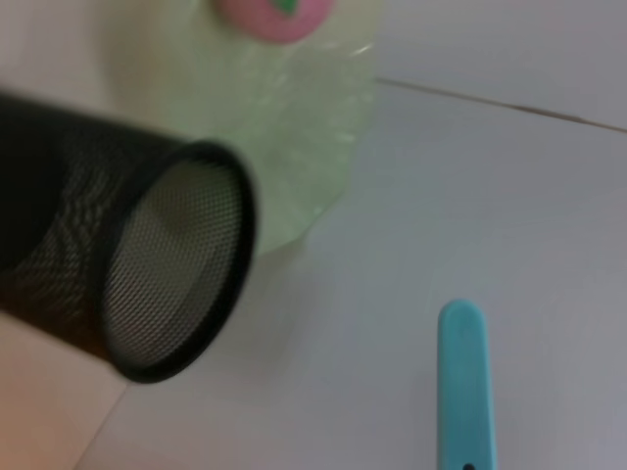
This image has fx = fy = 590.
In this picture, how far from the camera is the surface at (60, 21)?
0.254 m
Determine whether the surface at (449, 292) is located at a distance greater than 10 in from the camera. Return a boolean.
true
